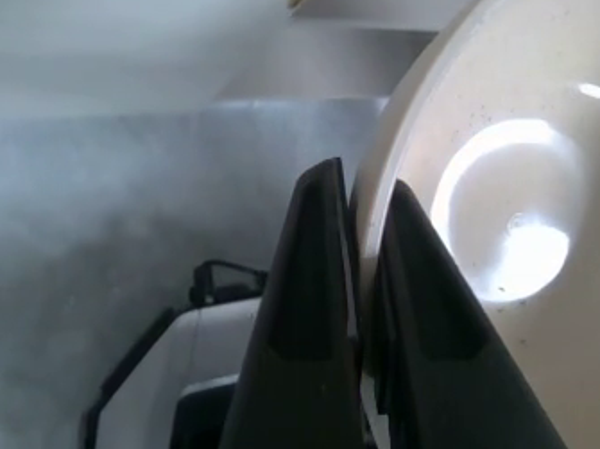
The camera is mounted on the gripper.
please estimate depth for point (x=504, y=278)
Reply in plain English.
Close to 7.0 inches.
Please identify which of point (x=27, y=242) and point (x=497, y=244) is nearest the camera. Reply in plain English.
That would be point (x=497, y=244).
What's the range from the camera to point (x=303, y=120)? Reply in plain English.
Its depth is about 37.7 inches.
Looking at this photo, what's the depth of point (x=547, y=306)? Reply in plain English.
Close to 7.0 inches.
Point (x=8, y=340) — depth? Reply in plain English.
Maybe 30.5 inches.
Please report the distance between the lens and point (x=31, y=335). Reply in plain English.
Roughly 31.1 inches.
